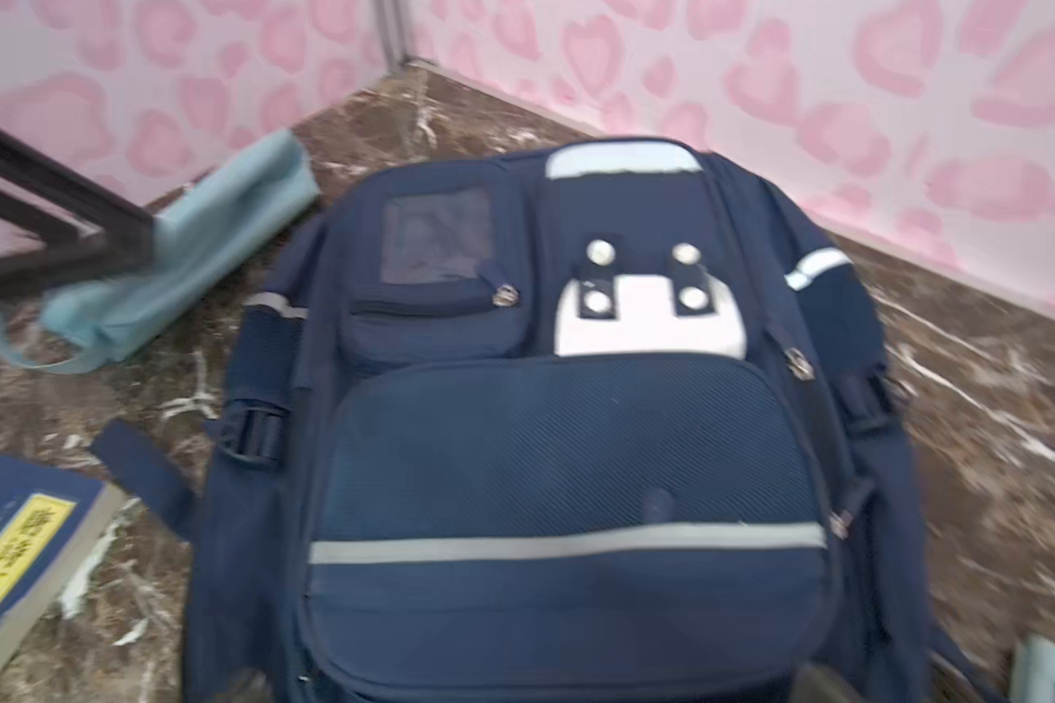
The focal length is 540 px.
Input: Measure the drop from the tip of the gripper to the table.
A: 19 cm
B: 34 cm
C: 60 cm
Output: A: 19 cm
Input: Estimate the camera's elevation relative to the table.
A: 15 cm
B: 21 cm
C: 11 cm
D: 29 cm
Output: D: 29 cm
